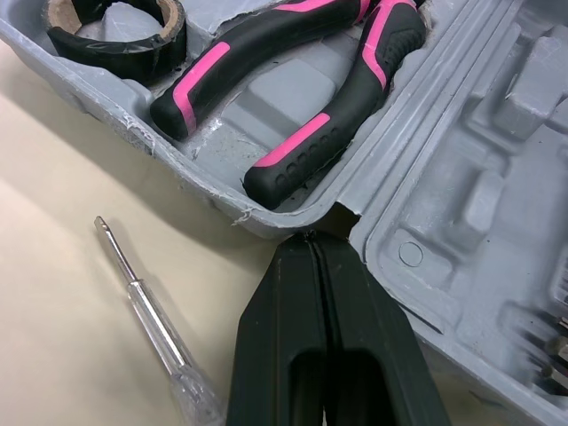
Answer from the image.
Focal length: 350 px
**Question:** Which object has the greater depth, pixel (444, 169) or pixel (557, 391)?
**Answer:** Pixel (444, 169)

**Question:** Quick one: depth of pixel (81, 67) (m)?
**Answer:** 0.092 metres

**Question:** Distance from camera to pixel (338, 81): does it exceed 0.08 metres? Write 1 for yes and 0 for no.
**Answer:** 1

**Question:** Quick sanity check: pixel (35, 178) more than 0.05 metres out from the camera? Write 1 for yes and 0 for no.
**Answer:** 1

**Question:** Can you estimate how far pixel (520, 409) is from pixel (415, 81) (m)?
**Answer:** 0.094 metres

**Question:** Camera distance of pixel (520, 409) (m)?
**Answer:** 0.072 metres

